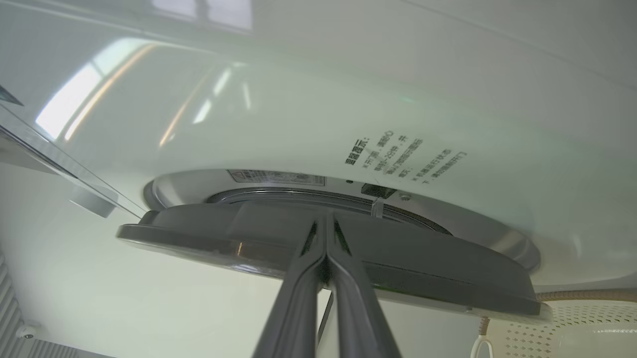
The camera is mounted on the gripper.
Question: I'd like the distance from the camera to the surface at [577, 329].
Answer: Approx. 0.348 m.

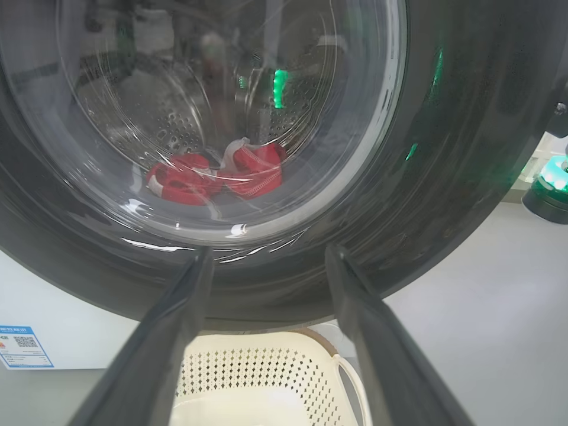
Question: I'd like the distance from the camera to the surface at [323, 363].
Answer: Approx. 0.418 m.

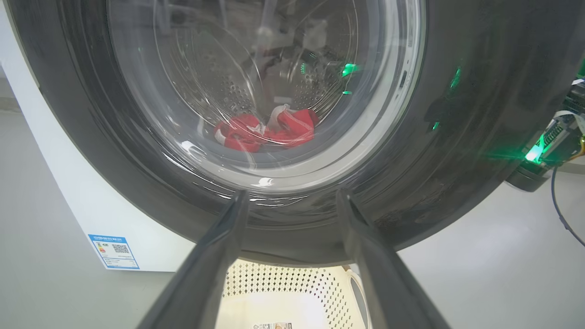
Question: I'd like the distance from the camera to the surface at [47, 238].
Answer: Approx. 0.508 m.

